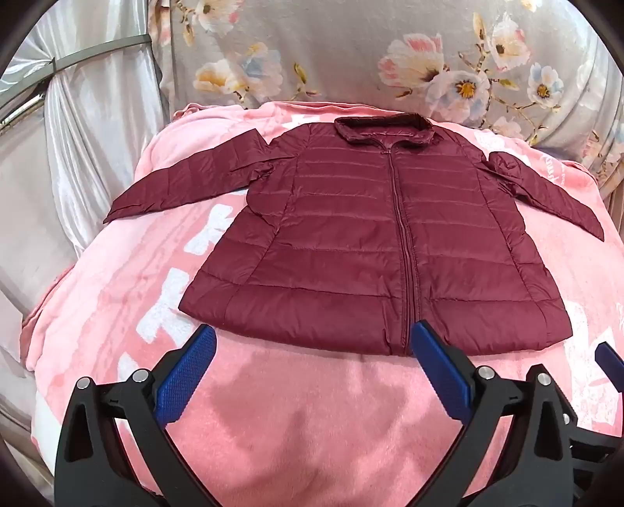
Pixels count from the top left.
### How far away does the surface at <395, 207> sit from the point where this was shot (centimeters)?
roughly 34.6 cm

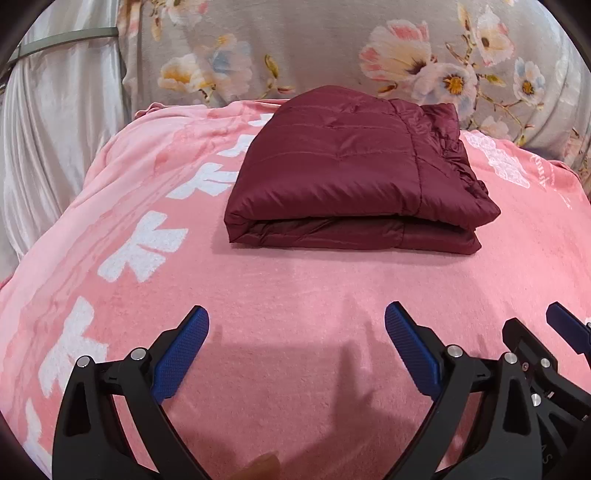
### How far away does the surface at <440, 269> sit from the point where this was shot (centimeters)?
roughly 16.5 cm

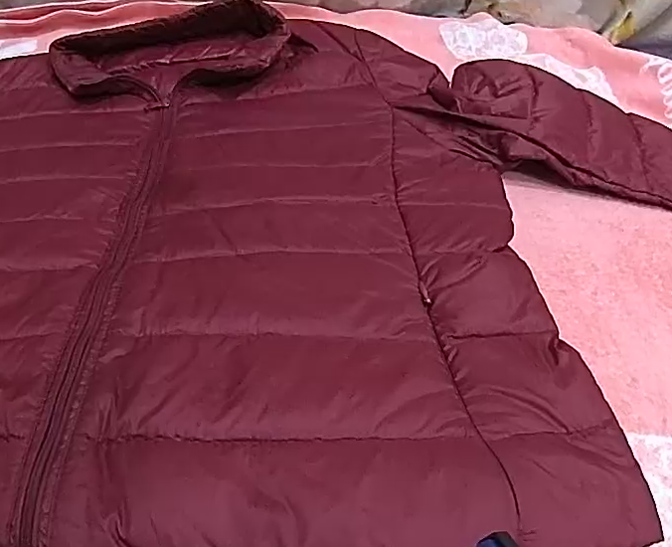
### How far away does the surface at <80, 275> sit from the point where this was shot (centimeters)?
roughly 32.5 cm

